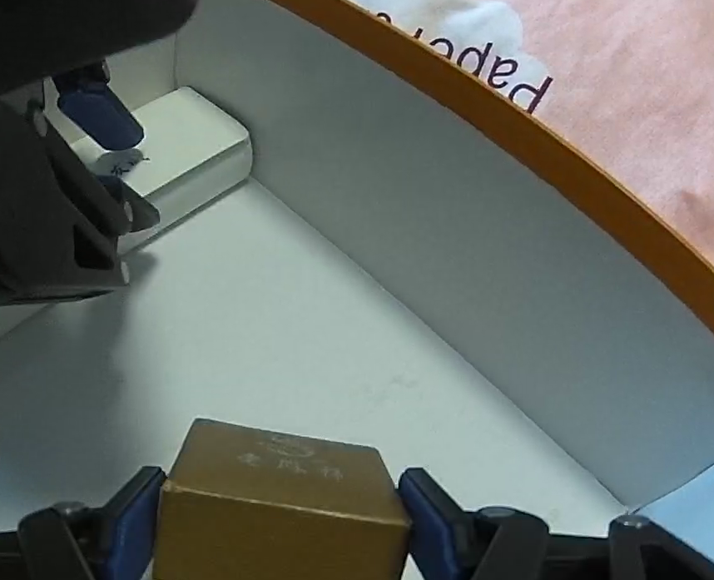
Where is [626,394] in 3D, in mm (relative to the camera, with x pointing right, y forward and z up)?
(97, 206, -36)

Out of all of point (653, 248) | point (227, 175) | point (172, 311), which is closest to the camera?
point (653, 248)

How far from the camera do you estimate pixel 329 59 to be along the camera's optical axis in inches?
8.69

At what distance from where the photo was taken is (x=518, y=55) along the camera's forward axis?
10.93 inches

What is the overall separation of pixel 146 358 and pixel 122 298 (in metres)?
0.03

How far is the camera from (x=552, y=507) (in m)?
0.23

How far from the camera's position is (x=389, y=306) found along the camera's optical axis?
0.27 metres

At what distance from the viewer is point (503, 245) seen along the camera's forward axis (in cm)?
21.5

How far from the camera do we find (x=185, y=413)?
8.95 inches

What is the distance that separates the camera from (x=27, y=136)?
12.6cm

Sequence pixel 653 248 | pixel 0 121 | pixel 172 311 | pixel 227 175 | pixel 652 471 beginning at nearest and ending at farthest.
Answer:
1. pixel 0 121
2. pixel 653 248
3. pixel 652 471
4. pixel 172 311
5. pixel 227 175

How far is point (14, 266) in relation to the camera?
0.11 metres

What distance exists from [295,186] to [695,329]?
0.586 ft

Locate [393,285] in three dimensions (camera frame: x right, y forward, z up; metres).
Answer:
(0.016, 0.269, 0.002)

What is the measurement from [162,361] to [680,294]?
0.19 metres

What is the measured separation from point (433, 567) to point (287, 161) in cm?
20.3

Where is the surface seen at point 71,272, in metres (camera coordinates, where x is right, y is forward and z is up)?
(-0.068, 0.139, 0.005)

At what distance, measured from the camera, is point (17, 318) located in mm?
226

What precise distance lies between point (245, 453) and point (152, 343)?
0.12 meters

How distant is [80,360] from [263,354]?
0.243 ft

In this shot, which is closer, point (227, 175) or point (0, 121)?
point (0, 121)

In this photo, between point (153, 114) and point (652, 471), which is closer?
point (652, 471)

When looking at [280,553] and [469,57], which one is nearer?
[280,553]
